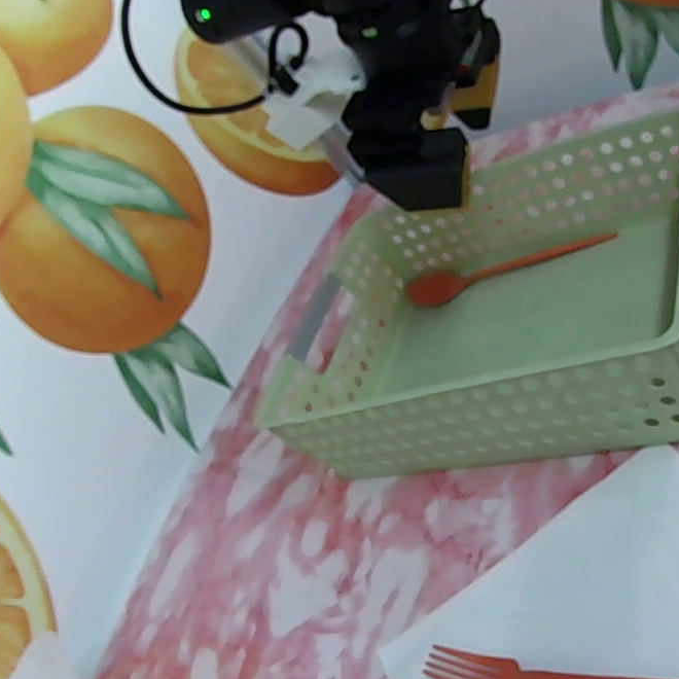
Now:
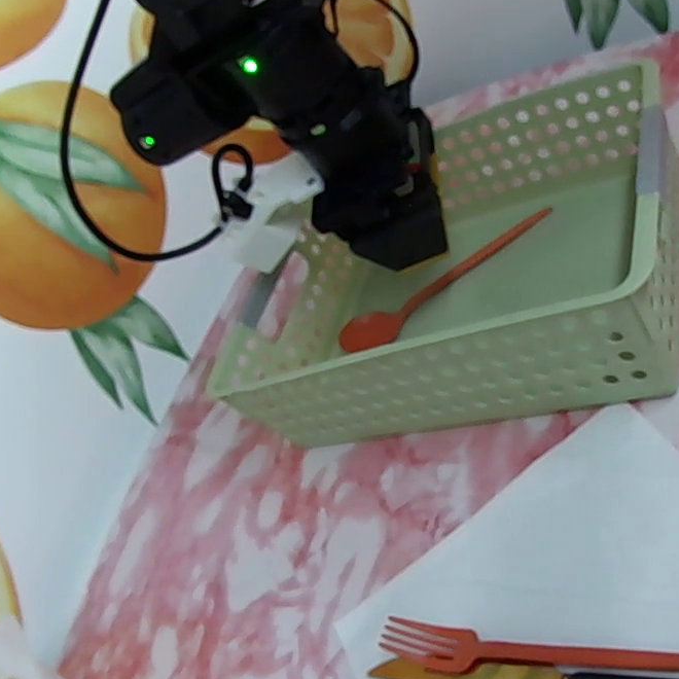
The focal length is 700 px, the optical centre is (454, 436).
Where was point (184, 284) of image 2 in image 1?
[227, 313]
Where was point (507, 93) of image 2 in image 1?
[549, 132]
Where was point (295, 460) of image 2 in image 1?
[340, 490]
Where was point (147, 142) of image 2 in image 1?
moved
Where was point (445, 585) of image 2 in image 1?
[488, 616]
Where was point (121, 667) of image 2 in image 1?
out of view
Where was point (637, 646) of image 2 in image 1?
[672, 677]
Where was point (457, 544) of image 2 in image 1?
[500, 577]
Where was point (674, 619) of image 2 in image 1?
out of view
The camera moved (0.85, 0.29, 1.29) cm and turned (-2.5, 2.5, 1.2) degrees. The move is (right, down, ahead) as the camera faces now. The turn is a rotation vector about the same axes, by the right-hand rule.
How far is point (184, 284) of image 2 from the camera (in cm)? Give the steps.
Match in image 1: (227, 313)
Lens distortion: too large to triangulate
Depth ~ 70.2 cm
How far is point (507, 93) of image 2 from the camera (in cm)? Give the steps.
Match in image 1: (549, 132)
Lens distortion: too large to triangulate
Depth ~ 61.8 cm
